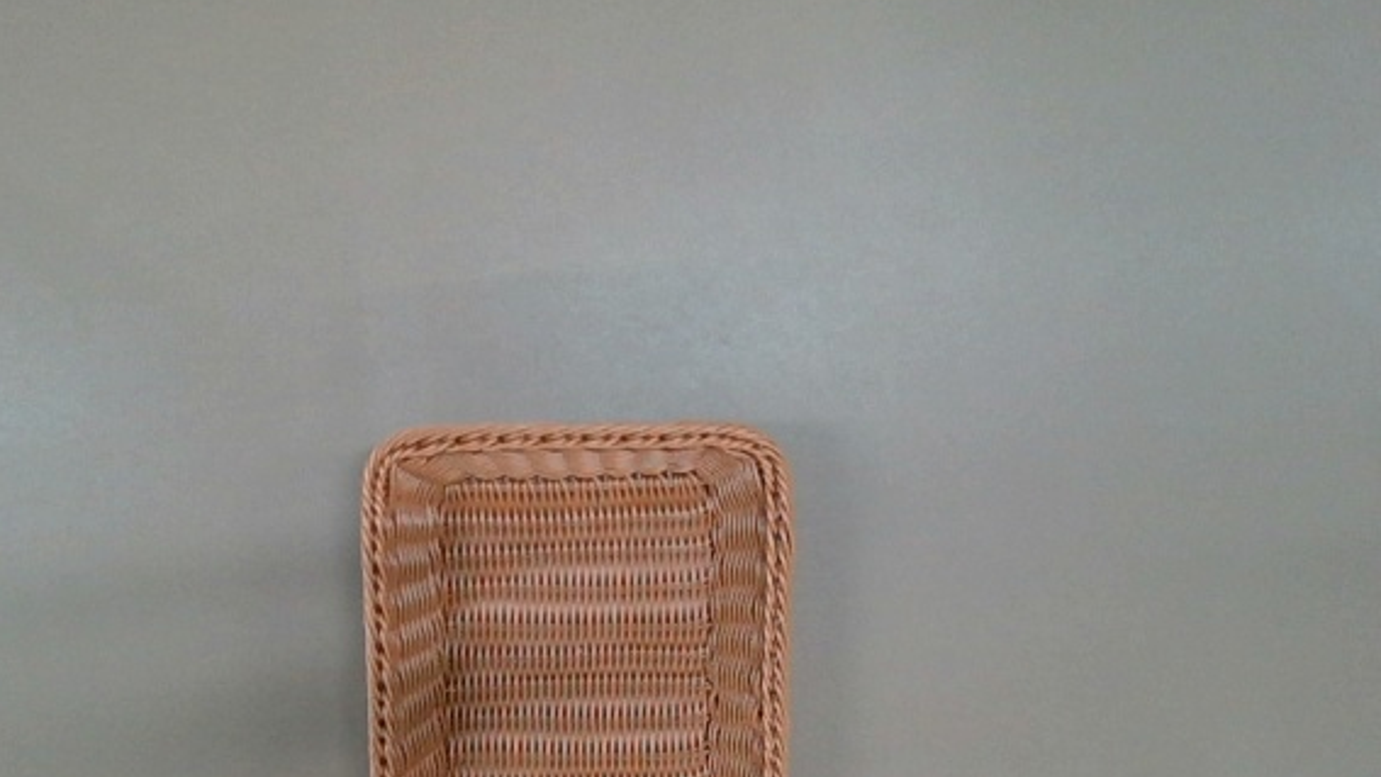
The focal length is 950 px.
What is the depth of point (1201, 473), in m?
0.593
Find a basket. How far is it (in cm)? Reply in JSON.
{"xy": [578, 585], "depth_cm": 58.7}
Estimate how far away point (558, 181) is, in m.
0.565
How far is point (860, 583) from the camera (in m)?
0.595
